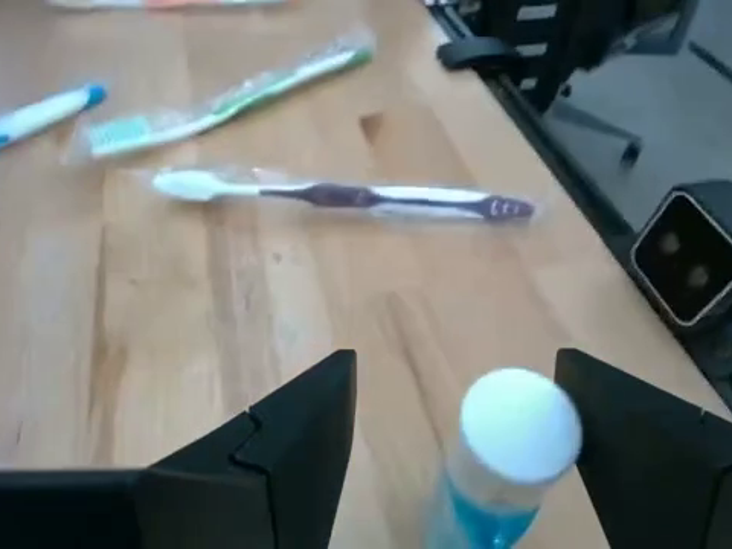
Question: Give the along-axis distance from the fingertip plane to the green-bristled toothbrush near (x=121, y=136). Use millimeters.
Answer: Approximately 174 millimeters

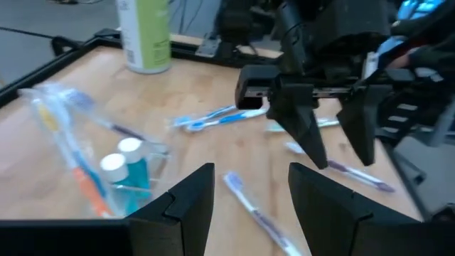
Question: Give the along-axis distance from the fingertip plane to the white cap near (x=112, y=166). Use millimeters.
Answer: Approximately 108 millimeters

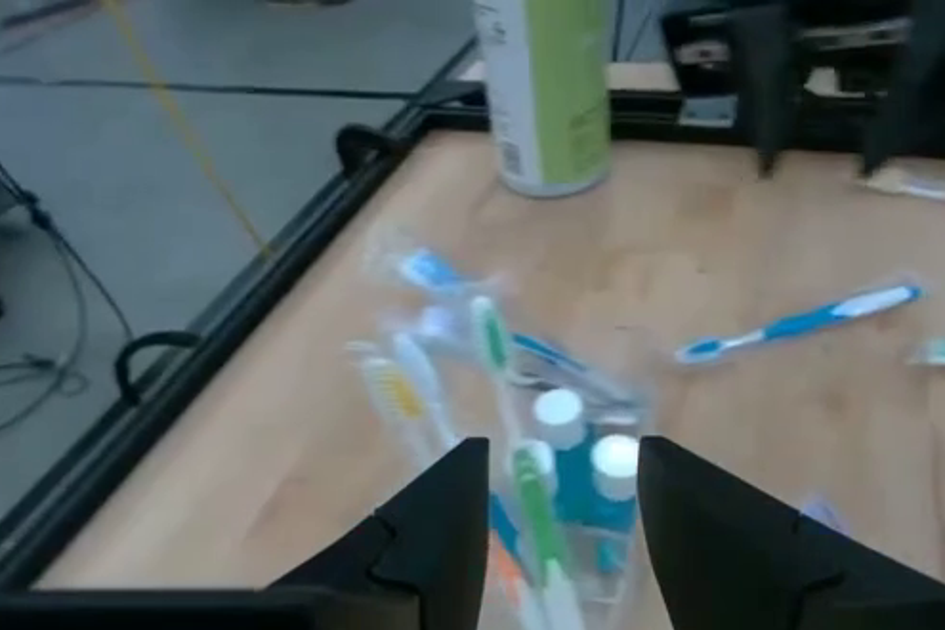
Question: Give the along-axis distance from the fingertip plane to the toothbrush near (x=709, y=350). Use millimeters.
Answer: Approximately 298 millimeters

